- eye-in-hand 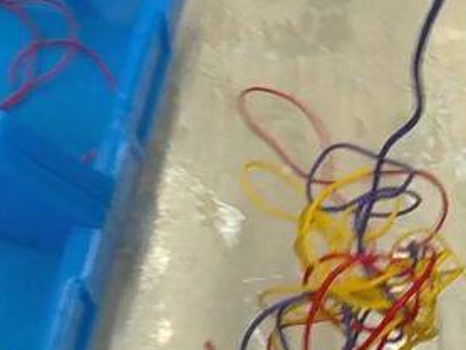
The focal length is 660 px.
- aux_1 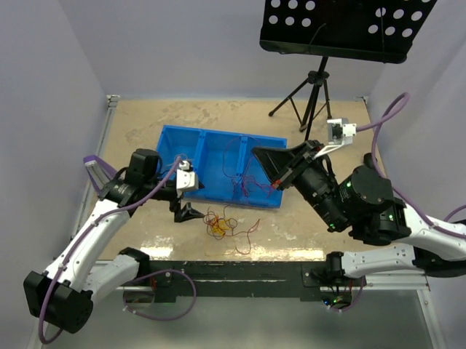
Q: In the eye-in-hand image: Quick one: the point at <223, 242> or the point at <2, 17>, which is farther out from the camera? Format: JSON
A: {"value": "point at <2, 17>"}
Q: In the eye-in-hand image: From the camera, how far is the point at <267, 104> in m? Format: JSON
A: {"value_m": 0.40}
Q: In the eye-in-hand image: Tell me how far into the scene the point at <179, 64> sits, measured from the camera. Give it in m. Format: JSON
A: {"value_m": 0.41}
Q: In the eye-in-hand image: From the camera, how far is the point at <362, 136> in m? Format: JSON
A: {"value_m": 0.39}
